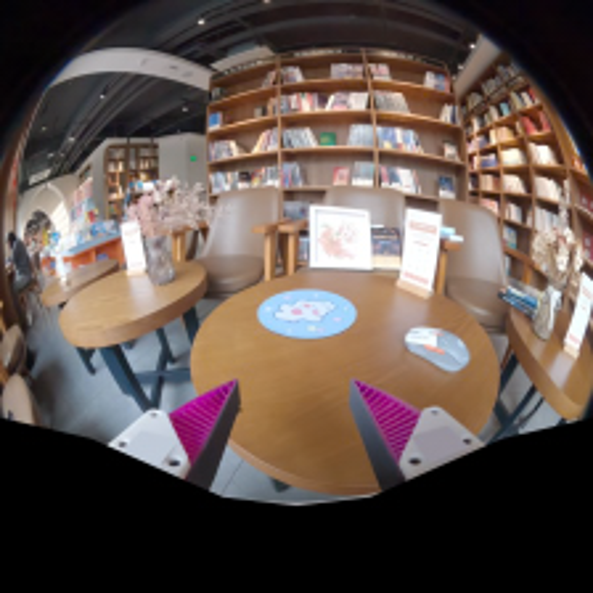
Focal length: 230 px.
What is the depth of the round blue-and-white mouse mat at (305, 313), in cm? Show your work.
Physical size ≈ 20.3 cm
Endpoints: (258, 313), (356, 313)
Apparent size = 356 − 258 = 98 px
Distance = focal length × physical size / apparent size = 230 × 20.3 / 98 = 47.6 cm
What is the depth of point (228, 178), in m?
2.14
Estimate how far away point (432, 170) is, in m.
1.70
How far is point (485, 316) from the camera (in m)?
0.64
